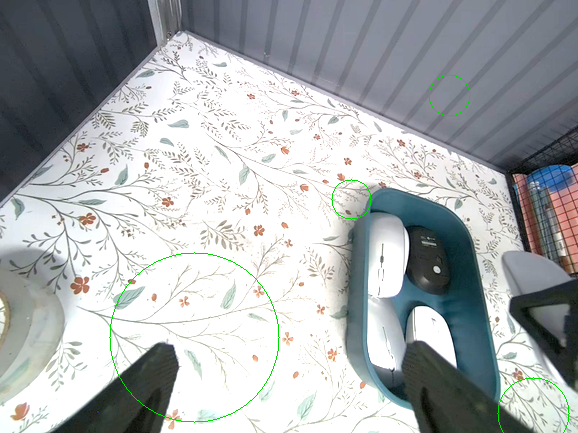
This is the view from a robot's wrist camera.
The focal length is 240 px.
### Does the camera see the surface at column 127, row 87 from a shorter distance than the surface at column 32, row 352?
No.

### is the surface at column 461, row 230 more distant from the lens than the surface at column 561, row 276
Yes.

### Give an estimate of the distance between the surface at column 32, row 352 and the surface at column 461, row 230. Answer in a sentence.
The 3D distance between the surface at column 32, row 352 and the surface at column 461, row 230 comes to 19.8 inches.

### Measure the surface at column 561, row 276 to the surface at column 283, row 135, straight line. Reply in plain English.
Straight-line distance, the surface at column 561, row 276 to the surface at column 283, row 135: 14.9 inches.

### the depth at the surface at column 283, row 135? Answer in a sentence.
The range from the camera to the surface at column 283, row 135 is 16.9 inches.

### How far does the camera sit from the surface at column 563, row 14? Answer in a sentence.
In this image, the depth of the surface at column 563, row 14 is roughly 14.1 inches.

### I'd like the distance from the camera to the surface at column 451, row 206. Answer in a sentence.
In camera coordinates, the surface at column 451, row 206 has a depth of 18.1 inches.

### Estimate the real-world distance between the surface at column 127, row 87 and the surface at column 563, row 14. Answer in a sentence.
The distance of the surface at column 127, row 87 from the surface at column 563, row 14 is about 26.3 inches.

